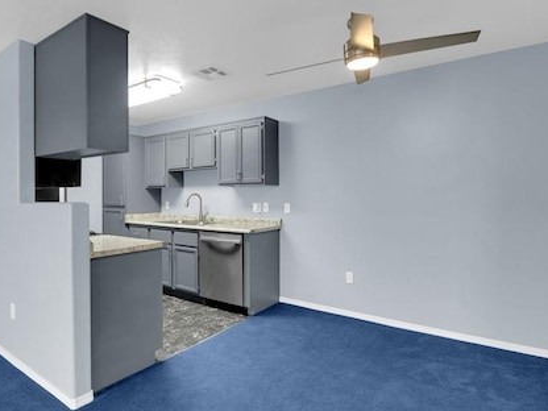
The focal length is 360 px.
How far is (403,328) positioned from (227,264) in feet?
6.06

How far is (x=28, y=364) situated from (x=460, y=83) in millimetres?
4077

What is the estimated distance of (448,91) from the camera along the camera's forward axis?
10.9 feet

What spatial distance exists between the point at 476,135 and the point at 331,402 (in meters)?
2.45

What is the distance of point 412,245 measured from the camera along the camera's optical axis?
11.6 ft

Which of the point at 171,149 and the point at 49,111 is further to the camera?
the point at 171,149

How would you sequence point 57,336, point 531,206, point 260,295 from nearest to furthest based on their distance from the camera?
point 57,336
point 531,206
point 260,295

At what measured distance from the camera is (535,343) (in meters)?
3.08

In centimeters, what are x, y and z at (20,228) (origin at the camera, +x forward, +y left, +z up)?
(240, 181, -17)

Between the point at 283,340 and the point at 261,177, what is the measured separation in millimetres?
1772

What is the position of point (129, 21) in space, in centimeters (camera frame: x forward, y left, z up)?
(223, 94, 120)

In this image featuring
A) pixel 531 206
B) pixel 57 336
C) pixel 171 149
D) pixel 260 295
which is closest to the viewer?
pixel 57 336

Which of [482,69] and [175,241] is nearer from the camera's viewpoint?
[482,69]

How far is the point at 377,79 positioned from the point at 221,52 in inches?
65.2

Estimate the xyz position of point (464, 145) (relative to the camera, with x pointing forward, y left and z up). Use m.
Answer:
(3.28, -1.62, 0.52)

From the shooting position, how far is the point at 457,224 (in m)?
3.34

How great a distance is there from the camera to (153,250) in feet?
8.75

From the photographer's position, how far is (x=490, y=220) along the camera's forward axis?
3.20 meters

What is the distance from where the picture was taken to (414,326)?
3561 millimetres

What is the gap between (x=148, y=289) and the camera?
263cm

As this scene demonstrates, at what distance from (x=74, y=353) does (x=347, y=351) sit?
2.06 m

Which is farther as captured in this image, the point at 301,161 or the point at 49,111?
the point at 301,161

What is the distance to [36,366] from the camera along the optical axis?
2331 millimetres
